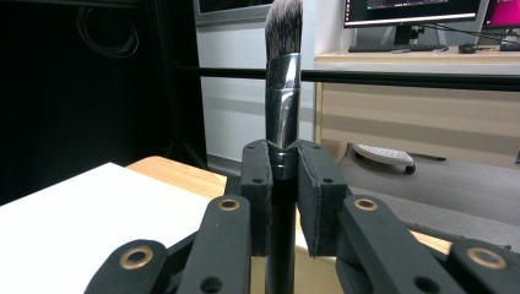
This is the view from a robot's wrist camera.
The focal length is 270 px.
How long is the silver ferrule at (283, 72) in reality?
about 3.8 cm
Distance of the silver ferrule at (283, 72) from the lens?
about 8.2 cm
